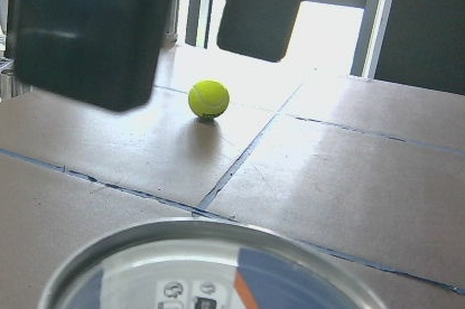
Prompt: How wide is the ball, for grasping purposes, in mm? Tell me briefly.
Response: The ball: about 64 millimetres.

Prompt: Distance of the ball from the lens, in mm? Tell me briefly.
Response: It's about 825 millimetres away.

